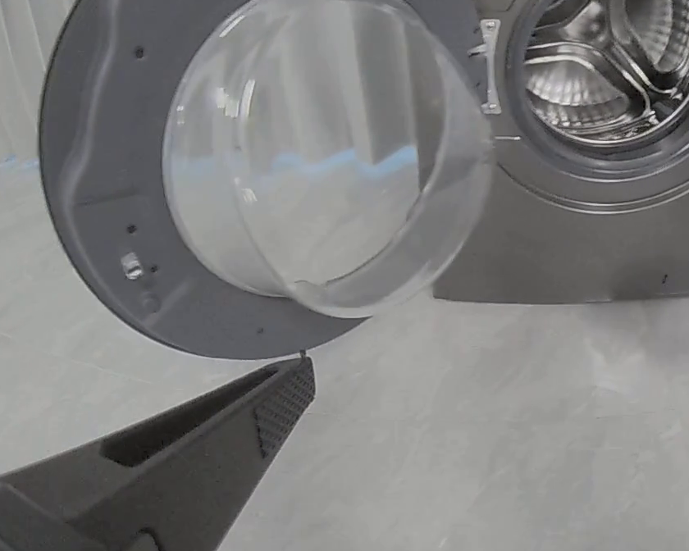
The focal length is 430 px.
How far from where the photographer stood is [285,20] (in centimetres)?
28.0

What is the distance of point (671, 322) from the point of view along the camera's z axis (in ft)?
2.142

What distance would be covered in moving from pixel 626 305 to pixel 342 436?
1.843ft

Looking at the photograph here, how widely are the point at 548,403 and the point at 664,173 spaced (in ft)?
1.357

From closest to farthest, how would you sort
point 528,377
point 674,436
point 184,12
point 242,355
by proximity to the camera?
point 184,12
point 242,355
point 674,436
point 528,377

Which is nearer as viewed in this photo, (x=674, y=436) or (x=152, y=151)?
(x=152, y=151)

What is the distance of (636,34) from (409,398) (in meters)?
0.792

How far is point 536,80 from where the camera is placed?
2.381 ft

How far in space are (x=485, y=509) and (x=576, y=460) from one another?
0.490 ft

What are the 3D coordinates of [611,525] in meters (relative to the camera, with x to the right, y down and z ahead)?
(0.318, 0.367, 0.488)

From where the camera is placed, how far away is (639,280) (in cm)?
65.3

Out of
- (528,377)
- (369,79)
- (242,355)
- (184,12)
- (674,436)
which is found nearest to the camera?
(184,12)

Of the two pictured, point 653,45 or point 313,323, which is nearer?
point 313,323

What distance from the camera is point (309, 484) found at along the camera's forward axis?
2.163 feet

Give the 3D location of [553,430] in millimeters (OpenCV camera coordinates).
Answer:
(297, 255, 609)

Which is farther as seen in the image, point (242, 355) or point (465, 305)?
point (465, 305)

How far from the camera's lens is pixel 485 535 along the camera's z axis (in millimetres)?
542

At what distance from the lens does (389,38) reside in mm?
322

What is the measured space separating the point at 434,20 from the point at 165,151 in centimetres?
27.8

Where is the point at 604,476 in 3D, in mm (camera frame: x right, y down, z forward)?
(338, 315, 535)

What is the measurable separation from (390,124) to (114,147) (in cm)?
22.8

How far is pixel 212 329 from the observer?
0.408m

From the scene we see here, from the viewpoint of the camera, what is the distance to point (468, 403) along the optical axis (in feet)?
2.246
